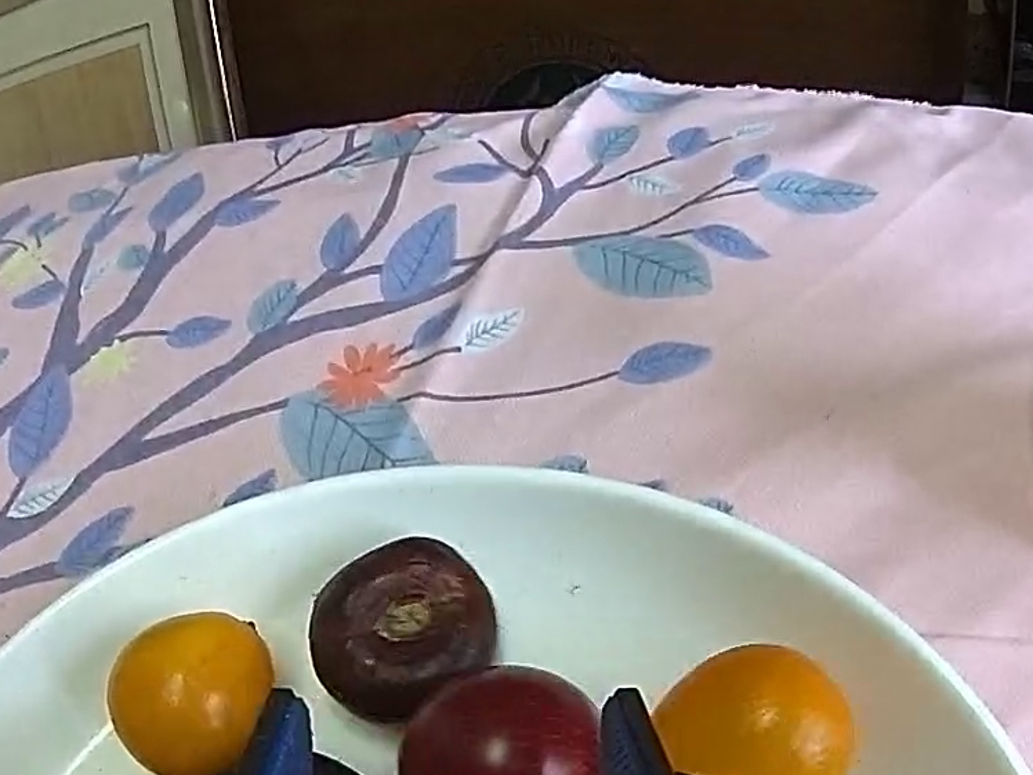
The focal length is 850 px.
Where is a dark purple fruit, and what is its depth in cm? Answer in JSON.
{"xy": [402, 618], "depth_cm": 17.8}
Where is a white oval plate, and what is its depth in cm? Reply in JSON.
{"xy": [618, 587], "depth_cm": 17.9}
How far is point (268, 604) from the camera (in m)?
0.195
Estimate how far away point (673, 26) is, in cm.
77.7
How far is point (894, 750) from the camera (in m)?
0.140
